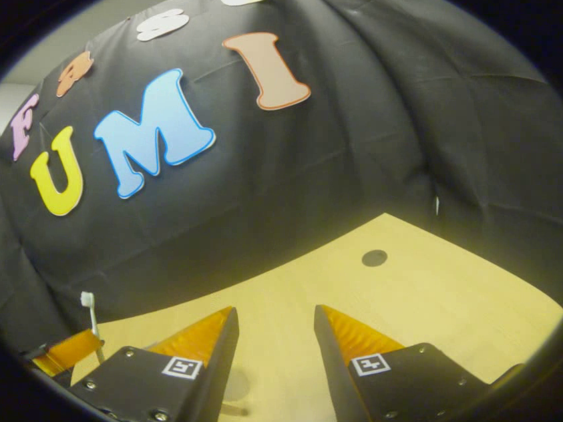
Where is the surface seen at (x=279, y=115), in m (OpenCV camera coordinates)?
(-0.004, -0.282, 0.510)

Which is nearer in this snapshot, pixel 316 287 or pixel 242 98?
pixel 316 287

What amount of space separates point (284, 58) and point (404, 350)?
2.298 ft

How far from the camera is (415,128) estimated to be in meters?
0.52

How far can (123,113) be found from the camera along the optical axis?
427 millimetres

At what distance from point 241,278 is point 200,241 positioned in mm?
176

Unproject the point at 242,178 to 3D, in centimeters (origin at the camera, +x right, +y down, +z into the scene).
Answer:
(-9.8, -9.3, 53.1)

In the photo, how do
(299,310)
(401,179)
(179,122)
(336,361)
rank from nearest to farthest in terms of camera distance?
(336,361) → (299,310) → (179,122) → (401,179)

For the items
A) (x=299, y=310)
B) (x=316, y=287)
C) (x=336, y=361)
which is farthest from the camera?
(x=316, y=287)

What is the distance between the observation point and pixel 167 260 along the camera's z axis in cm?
55.3

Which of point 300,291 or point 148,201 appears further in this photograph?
point 148,201

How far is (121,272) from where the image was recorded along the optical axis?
1.721 ft

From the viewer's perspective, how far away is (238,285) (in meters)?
0.52

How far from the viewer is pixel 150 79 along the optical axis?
0.41m

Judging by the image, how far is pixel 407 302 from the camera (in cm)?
27.9

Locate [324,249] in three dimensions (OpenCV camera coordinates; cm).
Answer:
(11.3, 11.2, 53.7)

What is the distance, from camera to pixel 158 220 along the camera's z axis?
1.717 ft

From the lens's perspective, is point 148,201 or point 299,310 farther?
point 148,201

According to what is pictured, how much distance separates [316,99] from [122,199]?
2.098 ft

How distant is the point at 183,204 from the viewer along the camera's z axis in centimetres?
52.4

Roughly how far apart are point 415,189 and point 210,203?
0.61 metres

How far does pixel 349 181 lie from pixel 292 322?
0.46m

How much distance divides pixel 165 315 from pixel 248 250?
1.071 ft
